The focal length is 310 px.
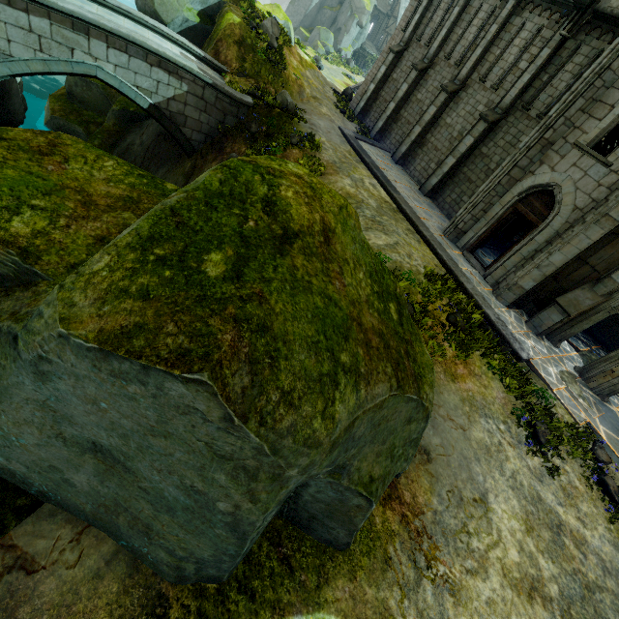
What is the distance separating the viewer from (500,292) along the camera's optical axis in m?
12.4

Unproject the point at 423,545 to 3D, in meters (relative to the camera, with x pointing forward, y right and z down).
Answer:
(5.09, 1.87, 3.89)

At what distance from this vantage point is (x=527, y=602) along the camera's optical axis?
208 inches

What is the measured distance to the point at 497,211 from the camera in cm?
1283

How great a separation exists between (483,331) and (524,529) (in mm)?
5243

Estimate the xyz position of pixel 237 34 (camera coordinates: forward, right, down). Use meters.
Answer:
(16.17, -3.77, -14.38)

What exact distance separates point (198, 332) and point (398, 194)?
1469 cm

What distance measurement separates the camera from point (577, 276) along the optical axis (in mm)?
11305

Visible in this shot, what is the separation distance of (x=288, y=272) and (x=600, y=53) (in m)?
17.4

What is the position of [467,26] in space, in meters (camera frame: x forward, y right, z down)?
(16.56, 8.46, -15.14)

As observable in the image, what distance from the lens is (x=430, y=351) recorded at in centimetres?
828

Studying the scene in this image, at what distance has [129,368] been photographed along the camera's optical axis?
2.36 meters

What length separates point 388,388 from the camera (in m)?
3.77

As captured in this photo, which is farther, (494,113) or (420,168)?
(420,168)

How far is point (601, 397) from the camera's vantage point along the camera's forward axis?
10.7 metres

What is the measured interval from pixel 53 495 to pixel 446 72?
2342 centimetres

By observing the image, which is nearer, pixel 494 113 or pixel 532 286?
pixel 532 286

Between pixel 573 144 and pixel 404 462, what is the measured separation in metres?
12.8

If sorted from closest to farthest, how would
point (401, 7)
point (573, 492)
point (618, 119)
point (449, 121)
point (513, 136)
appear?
point (573, 492)
point (618, 119)
point (513, 136)
point (449, 121)
point (401, 7)

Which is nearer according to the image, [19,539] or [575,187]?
[19,539]

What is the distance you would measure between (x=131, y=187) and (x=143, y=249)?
2485mm

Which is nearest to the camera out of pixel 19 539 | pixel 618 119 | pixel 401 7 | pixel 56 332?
pixel 56 332

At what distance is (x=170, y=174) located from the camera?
16.1 meters
